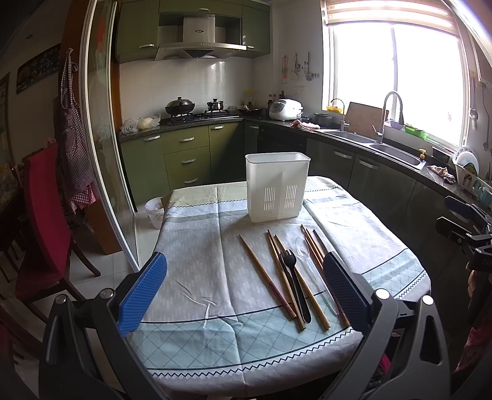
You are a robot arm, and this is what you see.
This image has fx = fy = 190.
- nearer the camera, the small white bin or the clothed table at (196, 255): clothed table
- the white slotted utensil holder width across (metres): 0.140
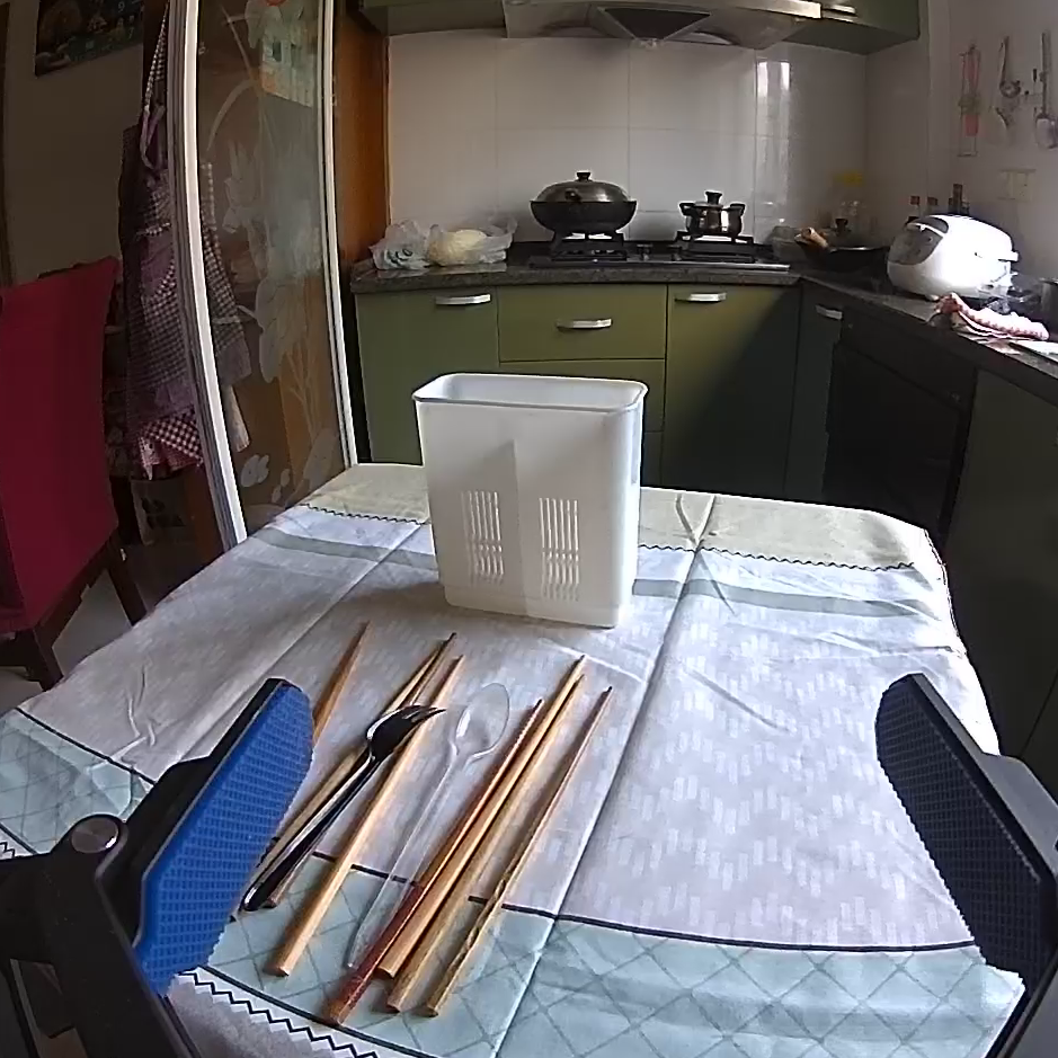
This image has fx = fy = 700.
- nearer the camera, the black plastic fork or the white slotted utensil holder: black plastic fork
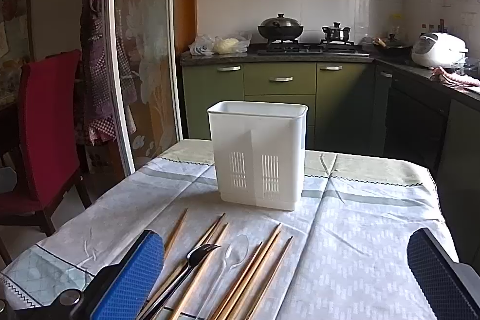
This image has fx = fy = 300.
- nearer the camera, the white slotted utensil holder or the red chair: white slotted utensil holder
